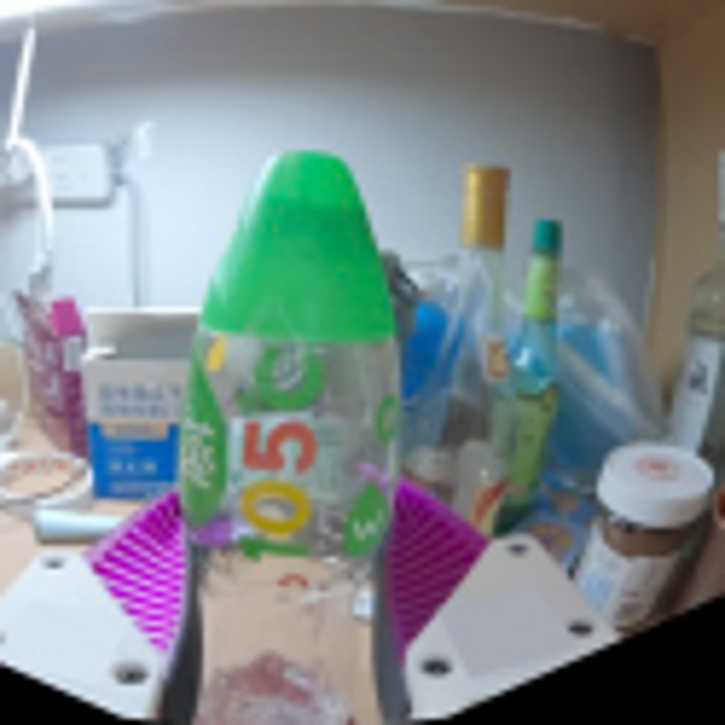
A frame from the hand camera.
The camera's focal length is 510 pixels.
the spot at pixel (217, 49) distance from lens	51 centimetres
the spot at pixel (200, 107) camera distance	53 centimetres
camera depth of the spot at pixel (391, 136)	55 centimetres
range to the spot at pixel (223, 2)	38 centimetres
point-to-point distance the spot at pixel (165, 275)–the spot at pixel (391, 136)	33 centimetres
the spot at pixel (107, 84) range from camera	52 centimetres
